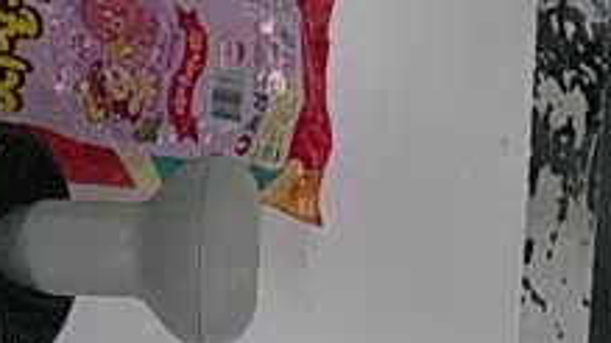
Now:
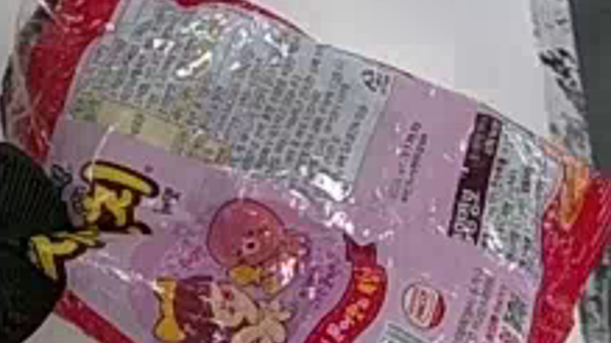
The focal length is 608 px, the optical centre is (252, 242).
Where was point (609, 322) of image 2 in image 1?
[591, 176]
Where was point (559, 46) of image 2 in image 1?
out of view
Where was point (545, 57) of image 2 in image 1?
out of view
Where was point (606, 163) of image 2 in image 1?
out of view
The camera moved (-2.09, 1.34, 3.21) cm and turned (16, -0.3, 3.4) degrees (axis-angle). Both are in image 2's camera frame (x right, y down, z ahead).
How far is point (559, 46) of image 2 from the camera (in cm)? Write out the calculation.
Same point in image 1: out of view, so can't triangulate
Depth ≈ 213.2 cm
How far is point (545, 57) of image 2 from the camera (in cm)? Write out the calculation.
Same point in image 1: out of view, so can't triangulate
Depth ≈ 205.9 cm
